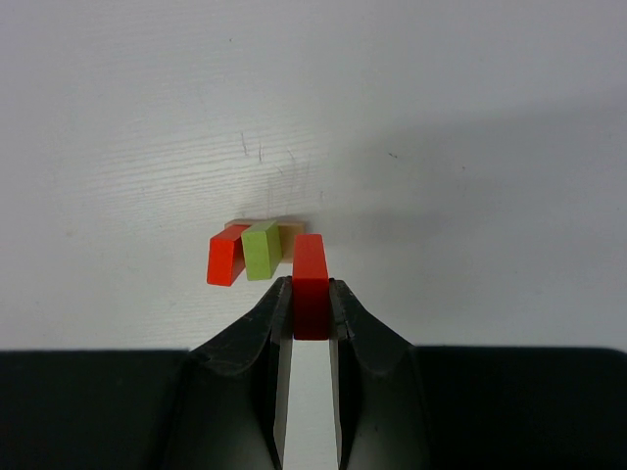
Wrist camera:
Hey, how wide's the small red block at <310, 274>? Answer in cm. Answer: 1.3 cm.
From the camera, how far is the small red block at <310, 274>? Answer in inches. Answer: 5.6 in.
